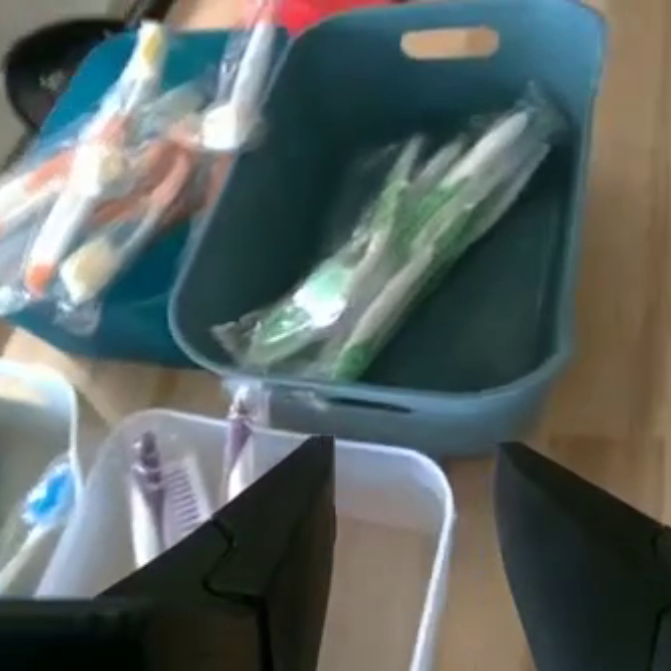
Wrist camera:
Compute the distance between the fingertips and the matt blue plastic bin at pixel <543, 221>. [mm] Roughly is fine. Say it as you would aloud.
Two hundred thirty-six millimetres.
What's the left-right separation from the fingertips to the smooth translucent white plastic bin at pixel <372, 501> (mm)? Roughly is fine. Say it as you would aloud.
Left by four millimetres.
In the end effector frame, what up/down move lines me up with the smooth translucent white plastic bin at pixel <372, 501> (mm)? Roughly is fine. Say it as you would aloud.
Down by eighty-one millimetres.
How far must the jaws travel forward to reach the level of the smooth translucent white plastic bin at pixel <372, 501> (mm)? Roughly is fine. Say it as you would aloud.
One hundred twenty-five millimetres.
